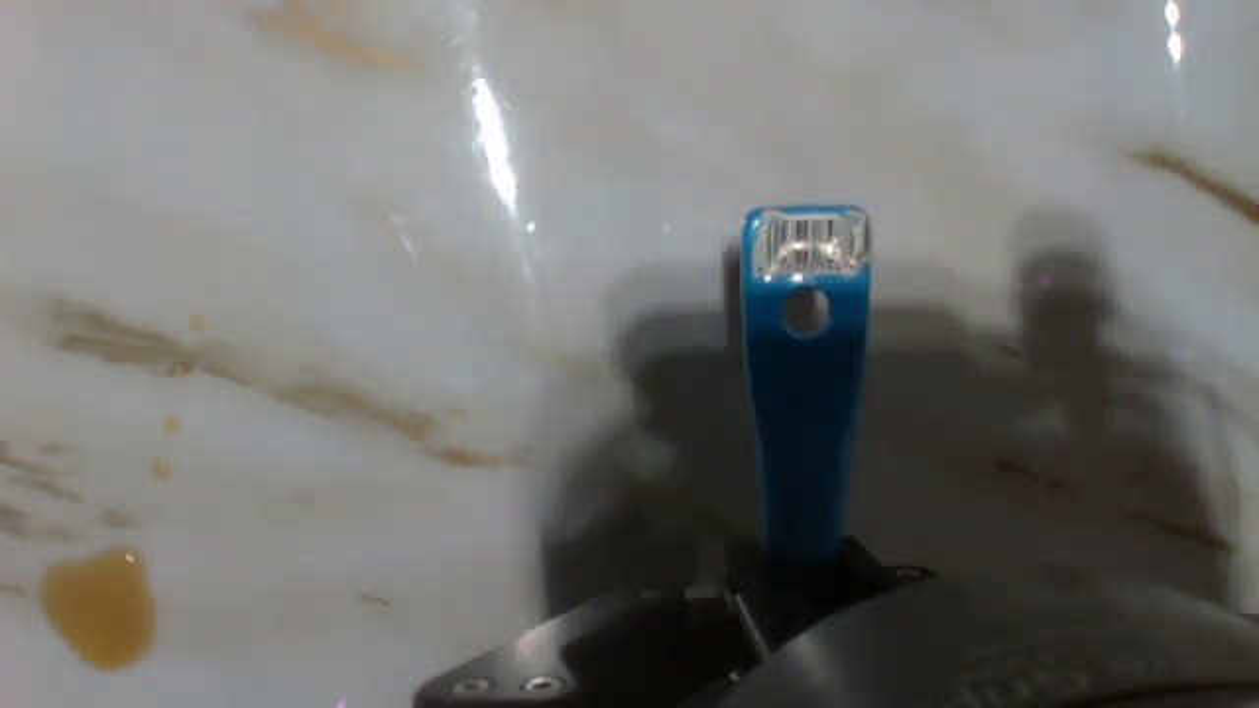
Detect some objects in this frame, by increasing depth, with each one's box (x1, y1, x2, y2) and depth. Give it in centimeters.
1. brown liquid spill: [49, 299, 533, 468]; 23.4 cm
2. brown liquid spill: [98, 509, 142, 529]; 24.0 cm
3. brown liquid spill: [39, 549, 157, 671]; 24.3 cm
4. brown liquid spill: [1129, 148, 1259, 226]; 25.5 cm
5. brown liquid spill: [1123, 511, 1235, 553]; 26.8 cm

